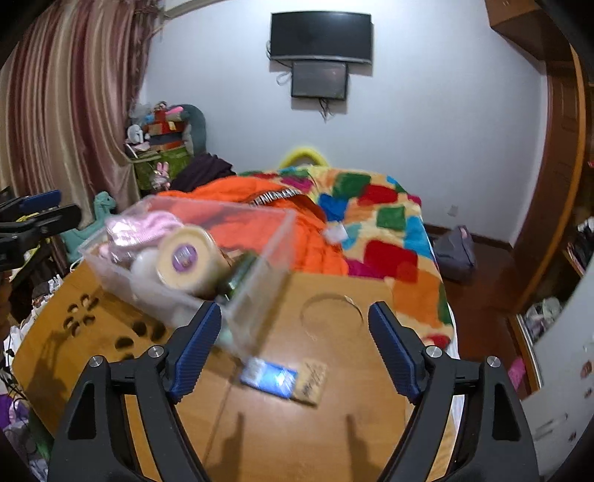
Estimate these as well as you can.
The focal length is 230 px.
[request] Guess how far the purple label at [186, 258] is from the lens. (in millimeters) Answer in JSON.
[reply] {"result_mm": 200}
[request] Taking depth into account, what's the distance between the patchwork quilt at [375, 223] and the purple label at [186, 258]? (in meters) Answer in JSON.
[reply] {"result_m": 0.604}
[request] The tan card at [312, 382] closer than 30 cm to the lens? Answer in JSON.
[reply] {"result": true}
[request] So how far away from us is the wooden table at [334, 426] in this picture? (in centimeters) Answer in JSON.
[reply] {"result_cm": 14.4}
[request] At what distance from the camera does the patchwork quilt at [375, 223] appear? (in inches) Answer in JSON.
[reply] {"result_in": 26.8}
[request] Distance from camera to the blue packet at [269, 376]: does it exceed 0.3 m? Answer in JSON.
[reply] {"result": false}
